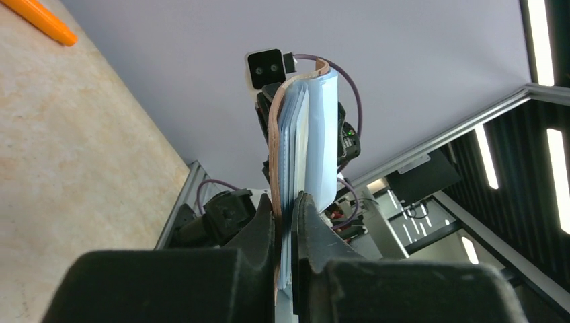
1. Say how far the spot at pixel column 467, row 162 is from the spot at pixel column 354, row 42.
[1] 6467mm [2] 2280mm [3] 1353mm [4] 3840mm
4
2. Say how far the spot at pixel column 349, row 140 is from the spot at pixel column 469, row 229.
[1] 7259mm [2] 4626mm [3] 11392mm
2
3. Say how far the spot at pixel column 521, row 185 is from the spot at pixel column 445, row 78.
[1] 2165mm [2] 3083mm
2
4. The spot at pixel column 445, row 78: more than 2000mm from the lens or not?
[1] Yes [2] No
2
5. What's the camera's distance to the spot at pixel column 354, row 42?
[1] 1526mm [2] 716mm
2
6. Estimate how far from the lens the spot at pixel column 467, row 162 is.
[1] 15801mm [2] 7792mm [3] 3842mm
3
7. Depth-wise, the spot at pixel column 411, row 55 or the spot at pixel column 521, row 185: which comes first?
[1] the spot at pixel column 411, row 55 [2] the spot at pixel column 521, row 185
1
